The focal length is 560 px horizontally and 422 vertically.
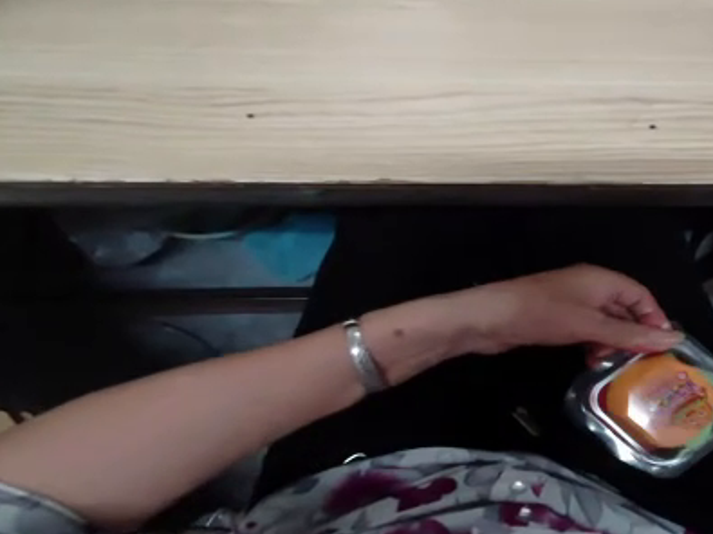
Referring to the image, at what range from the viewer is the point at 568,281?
279 mm

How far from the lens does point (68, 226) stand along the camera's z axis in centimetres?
92.9

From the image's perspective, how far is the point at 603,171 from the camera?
0.874ft

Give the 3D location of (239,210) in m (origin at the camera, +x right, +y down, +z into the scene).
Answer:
(-0.178, -0.122, 1.039)

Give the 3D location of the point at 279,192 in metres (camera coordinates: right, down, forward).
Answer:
(-0.034, -0.049, 0.308)

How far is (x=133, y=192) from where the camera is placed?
1.057 feet

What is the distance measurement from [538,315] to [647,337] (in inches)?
2.75

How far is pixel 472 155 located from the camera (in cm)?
28.4

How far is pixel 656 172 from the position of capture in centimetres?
26.0

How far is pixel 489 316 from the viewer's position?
26.7cm

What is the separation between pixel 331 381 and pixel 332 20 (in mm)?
257

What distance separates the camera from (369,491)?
31.2 cm

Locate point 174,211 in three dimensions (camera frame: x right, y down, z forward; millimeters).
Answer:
(-258, -110, 984)

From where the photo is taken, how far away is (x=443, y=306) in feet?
0.904
